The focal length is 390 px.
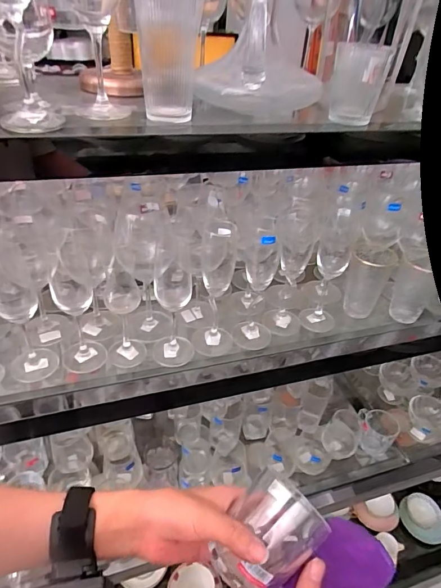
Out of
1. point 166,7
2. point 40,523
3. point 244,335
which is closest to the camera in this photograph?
point 40,523

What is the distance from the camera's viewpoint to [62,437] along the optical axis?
84.6 centimetres

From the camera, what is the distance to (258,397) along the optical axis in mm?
980

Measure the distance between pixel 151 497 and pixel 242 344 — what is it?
37.1 centimetres

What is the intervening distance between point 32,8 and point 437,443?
114.6 centimetres

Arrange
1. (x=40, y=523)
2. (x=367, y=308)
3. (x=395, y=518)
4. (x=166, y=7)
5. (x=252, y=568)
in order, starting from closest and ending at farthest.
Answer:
(x=252, y=568)
(x=40, y=523)
(x=166, y=7)
(x=367, y=308)
(x=395, y=518)

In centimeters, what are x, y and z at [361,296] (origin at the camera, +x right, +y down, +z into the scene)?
(28.4, 0.5, 78.8)

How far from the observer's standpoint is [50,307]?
2.346 ft

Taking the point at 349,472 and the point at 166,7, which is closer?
the point at 166,7

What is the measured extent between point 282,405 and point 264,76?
74.4 centimetres

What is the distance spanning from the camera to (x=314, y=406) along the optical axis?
0.972 metres

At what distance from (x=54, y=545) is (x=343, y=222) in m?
0.648

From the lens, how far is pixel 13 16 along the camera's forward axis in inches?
15.50

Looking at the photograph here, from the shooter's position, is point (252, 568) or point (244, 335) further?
point (244, 335)

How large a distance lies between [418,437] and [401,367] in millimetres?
179

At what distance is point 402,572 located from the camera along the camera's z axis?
1.559m

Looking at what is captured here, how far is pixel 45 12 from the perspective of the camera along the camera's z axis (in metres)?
0.512

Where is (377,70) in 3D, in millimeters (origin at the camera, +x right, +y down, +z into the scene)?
(215, -307, 539)

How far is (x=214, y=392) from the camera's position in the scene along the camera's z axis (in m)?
0.624

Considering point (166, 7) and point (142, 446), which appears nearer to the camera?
point (166, 7)

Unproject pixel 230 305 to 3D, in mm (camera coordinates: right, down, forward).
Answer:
(21, 23, 790)

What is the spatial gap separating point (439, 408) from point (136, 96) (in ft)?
3.084

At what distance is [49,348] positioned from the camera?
64.9 cm
